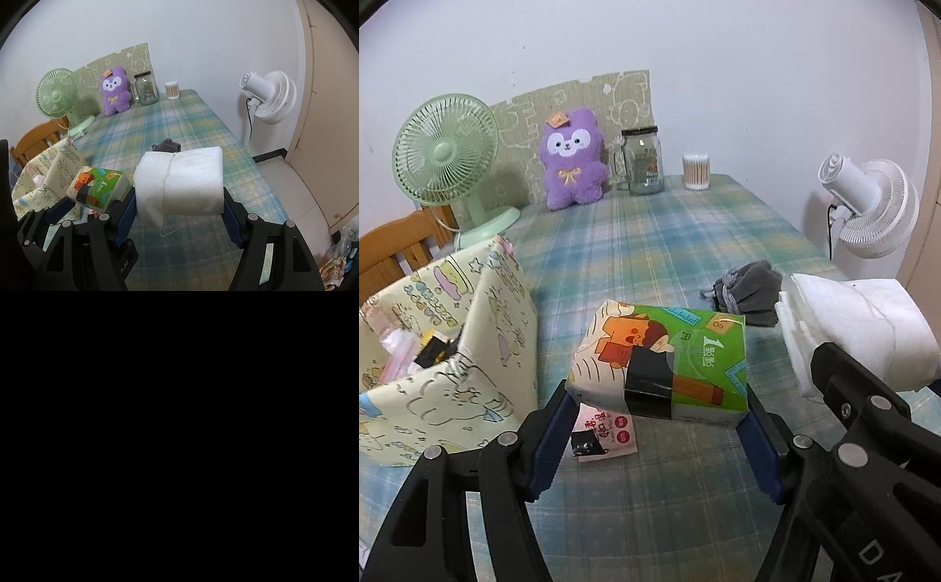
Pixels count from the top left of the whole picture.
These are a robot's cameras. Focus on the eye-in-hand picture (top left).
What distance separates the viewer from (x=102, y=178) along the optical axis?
141 millimetres

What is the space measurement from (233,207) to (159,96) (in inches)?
24.82

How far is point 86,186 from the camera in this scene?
0.13 metres

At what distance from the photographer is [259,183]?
191 millimetres

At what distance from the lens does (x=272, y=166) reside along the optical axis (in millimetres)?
1048

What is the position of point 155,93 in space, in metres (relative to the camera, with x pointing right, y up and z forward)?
(-0.096, 0.256, 0.537)

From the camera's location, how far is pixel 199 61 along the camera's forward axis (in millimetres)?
551

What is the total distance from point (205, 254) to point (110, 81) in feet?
2.15

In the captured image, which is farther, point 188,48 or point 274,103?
point 188,48

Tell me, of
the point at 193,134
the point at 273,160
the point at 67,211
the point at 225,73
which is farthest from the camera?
the point at 273,160

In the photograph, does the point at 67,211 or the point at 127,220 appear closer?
the point at 127,220

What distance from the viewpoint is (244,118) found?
787 mm

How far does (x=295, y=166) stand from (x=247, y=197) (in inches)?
47.80

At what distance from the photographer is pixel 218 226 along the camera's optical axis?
0.518 ft

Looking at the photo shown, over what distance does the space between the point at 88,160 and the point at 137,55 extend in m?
0.50

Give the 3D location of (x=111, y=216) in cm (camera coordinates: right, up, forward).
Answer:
(-4.2, -3.9, 7.4)

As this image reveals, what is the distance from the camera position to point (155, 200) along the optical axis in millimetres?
98

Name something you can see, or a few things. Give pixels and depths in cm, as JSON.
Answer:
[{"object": "white foam roll", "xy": [179, 181], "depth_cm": 10.3}]
